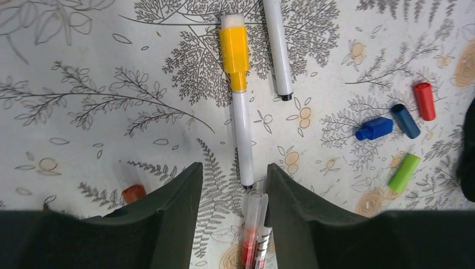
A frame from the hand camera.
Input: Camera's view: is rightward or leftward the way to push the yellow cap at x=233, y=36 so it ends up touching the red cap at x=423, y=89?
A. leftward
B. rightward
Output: B
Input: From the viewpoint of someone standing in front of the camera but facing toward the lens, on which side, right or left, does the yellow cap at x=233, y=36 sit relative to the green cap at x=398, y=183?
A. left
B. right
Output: B
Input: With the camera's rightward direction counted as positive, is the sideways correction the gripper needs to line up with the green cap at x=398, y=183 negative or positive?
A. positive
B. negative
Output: A
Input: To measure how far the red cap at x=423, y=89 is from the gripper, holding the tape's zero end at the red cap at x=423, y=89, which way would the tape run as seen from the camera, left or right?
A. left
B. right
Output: A
